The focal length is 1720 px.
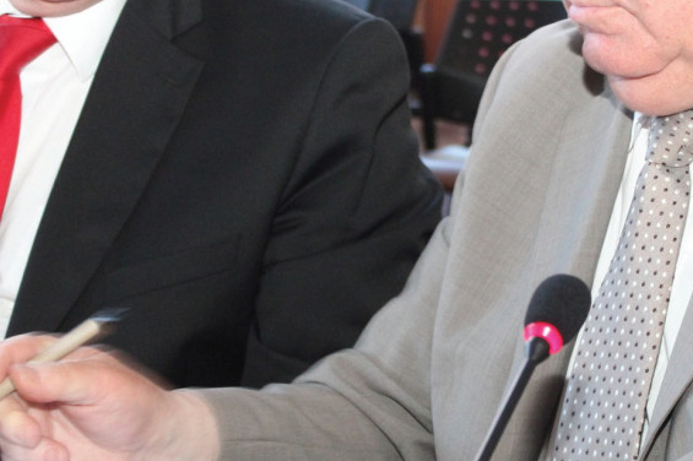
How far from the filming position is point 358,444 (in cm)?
165

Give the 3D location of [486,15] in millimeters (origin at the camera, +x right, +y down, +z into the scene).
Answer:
(360, -554, 4395)

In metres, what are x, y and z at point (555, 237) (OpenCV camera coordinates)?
(0.20, 0.01, 1.63)

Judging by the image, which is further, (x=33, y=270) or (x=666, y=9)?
(x=33, y=270)

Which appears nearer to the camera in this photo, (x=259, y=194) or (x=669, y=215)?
(x=669, y=215)

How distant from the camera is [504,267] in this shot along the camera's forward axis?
165 centimetres

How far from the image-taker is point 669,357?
4.83 feet

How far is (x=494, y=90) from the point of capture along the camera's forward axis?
1795mm

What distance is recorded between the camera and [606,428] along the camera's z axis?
1.50 meters

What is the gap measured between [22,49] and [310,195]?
37 cm

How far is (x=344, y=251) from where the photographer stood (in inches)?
75.9

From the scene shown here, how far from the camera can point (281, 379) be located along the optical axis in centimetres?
192

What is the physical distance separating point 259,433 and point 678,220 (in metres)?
0.43

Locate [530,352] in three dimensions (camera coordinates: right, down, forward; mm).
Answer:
(118, 79, 1105)

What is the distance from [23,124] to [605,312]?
77cm

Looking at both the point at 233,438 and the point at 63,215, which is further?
the point at 63,215

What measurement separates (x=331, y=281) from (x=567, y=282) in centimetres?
78

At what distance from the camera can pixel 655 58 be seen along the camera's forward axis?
4.92 ft

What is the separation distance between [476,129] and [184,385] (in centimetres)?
45

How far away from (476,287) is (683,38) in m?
0.33

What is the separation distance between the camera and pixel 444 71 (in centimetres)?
451
